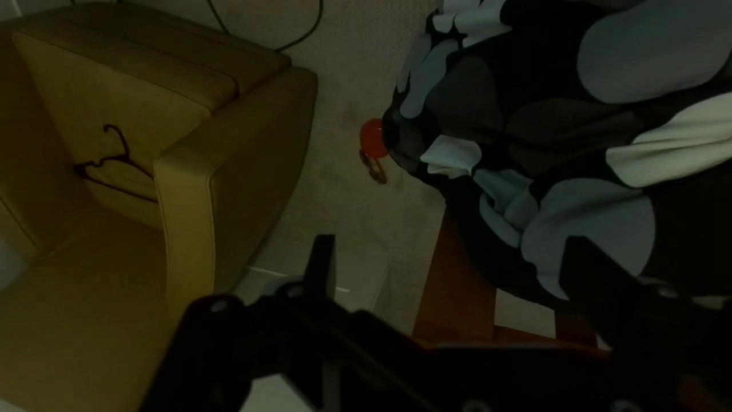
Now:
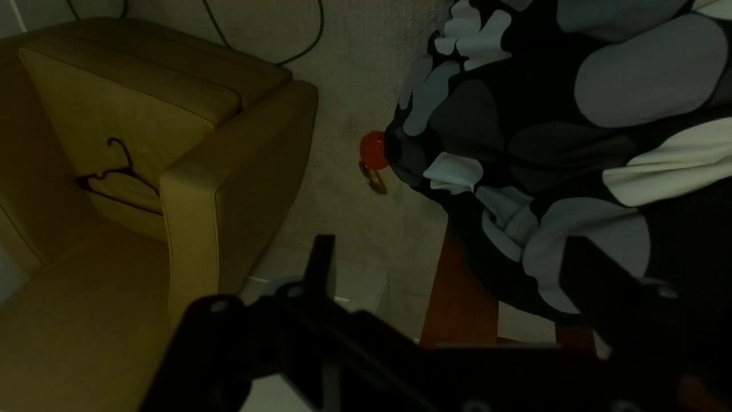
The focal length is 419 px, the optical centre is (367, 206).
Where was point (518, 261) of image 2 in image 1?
[516, 246]
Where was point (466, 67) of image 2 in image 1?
[465, 44]
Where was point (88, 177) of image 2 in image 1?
[85, 165]
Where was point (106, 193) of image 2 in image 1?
[103, 181]
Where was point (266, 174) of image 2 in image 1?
[263, 161]
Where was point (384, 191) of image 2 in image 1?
[385, 180]
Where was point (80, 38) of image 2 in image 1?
[75, 22]
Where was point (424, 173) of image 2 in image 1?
[421, 157]
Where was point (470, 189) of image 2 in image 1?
[468, 172]
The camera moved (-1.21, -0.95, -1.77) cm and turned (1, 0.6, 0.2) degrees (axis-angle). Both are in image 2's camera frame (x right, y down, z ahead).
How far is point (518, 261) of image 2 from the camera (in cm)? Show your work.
Match in image 1: (516, 246)
Lens distortion: small
Without the rotation = (516, 246) rotated by (-1, -0.6, -0.2) degrees = (511, 253)
Disparity in y = 253 - 261 = -8 px, too small to triangulate
Depth ≈ 43.8 cm
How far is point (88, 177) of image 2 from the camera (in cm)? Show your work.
Match in image 1: (85, 165)
Lens distortion: small
Without the rotation = (85, 165) rotated by (-1, -0.6, -0.2) degrees = (79, 173)
Disparity in x = 79 - 88 = -9 px, too small to triangulate
Depth ≈ 117.9 cm
